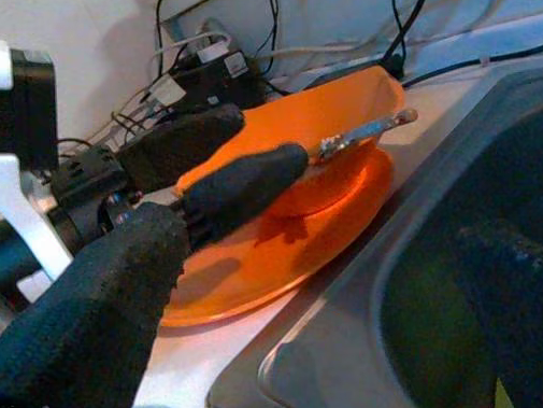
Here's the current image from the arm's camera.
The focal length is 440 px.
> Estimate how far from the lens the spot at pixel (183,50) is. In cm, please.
Depth: 78.0 centimeters.
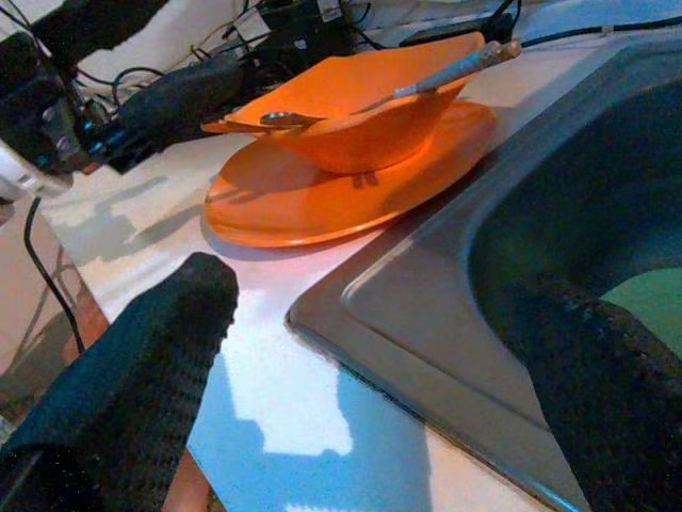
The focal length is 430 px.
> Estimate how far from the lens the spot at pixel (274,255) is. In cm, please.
Depth: 27.1 centimeters.
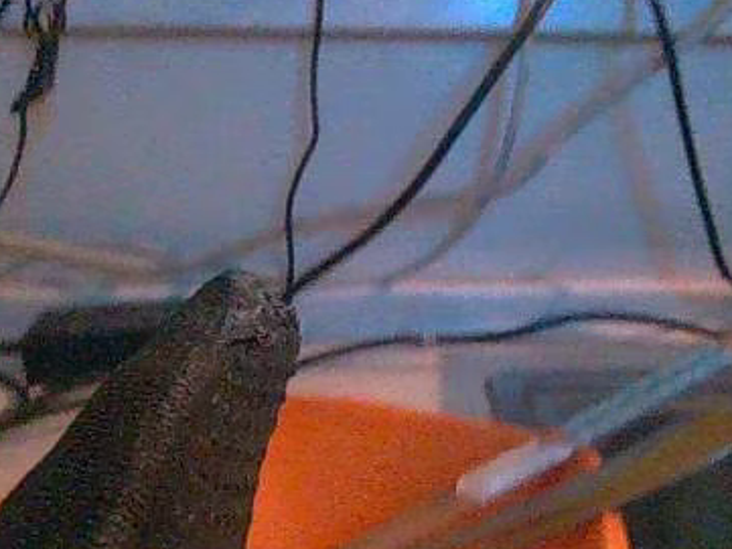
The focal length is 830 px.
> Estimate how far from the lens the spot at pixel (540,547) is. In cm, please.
Depth: 24.2 centimeters.
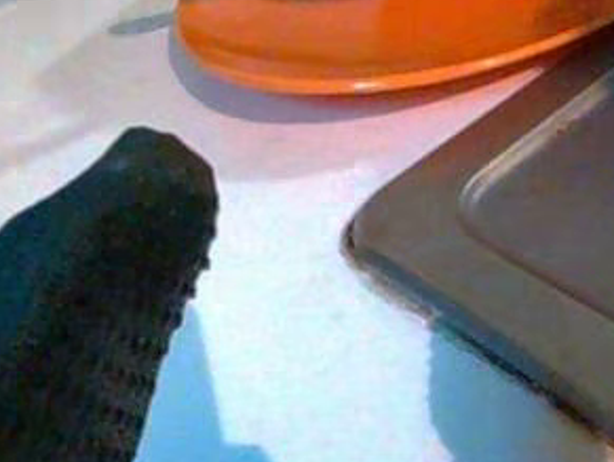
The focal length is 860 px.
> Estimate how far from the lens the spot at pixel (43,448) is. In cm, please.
Depth: 7.0 centimeters.
